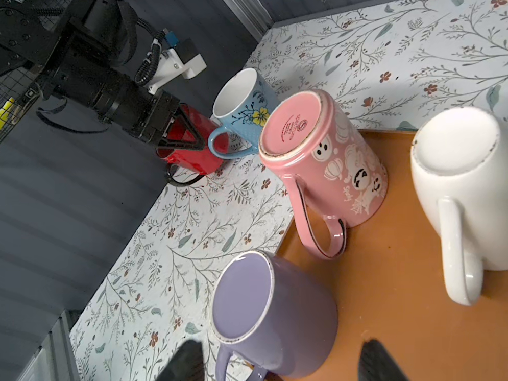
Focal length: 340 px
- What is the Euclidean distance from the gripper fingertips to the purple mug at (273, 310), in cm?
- 17.7 cm.
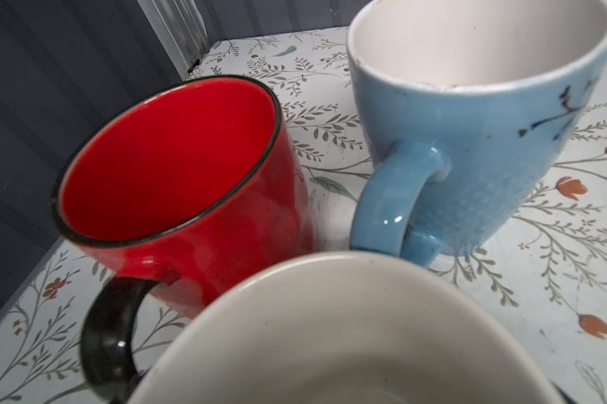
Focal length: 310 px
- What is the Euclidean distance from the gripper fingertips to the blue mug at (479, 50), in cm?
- 12.9 cm.
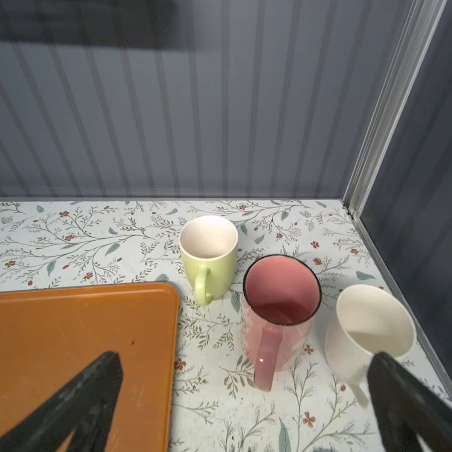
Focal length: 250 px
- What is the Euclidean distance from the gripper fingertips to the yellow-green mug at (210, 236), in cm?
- 30.5 cm.
